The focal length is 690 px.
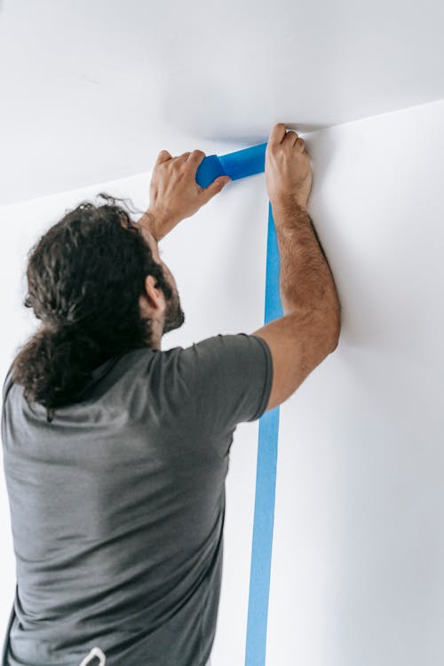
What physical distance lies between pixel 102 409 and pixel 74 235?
34cm

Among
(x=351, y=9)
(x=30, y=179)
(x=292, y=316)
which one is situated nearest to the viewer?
(x=351, y=9)

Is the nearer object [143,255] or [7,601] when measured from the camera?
[143,255]

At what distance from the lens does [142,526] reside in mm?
1211

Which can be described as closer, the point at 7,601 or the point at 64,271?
the point at 64,271

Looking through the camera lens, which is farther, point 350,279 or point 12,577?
point 12,577

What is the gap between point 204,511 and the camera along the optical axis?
1.25 metres

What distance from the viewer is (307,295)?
1396mm

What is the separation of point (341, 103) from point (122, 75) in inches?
17.7

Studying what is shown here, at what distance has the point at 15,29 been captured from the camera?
4.18 ft

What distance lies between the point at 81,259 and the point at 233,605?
879mm

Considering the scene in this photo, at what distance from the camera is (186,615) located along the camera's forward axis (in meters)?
1.27

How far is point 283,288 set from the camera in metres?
1.43

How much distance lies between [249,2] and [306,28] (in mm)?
117

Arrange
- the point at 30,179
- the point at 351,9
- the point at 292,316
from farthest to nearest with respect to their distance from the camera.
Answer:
the point at 30,179 > the point at 292,316 > the point at 351,9

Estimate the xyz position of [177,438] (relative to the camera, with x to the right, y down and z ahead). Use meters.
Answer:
(-0.08, 0.18, 1.17)

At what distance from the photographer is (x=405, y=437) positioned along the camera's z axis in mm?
1333

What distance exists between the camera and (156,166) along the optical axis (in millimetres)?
1713

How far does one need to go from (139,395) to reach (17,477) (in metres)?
0.34

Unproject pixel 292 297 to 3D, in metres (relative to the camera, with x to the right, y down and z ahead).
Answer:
(0.14, -0.07, 1.39)

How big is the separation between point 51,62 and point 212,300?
65 centimetres

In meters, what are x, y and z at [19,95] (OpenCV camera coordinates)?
(-0.44, -0.52, 1.51)

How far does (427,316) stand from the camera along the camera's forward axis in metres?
1.33
